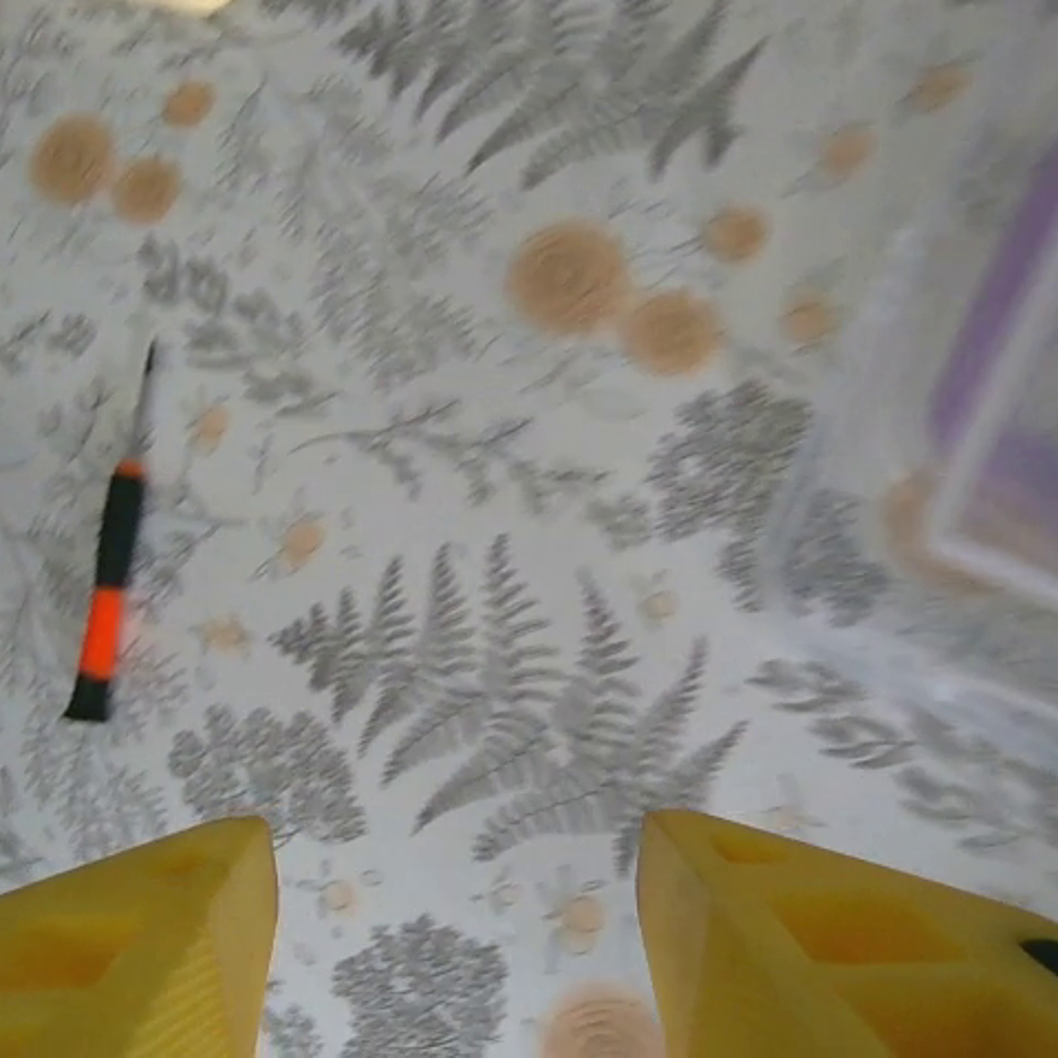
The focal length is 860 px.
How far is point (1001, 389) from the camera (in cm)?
26.0
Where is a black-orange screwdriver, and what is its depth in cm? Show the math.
Position in the image: (128, 479)
Edge pixels: (85, 719), (155, 346)
Size in the image = sqrt((155 - 85)**2 + (719 - 346)**2) = 380 px
Real size ~ 14.2 cm
Distance from the camera = focal length * real size / size in the image = 860 * 14.2 / 380 = 32.1 cm
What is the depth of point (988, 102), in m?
0.273
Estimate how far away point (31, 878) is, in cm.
31.4
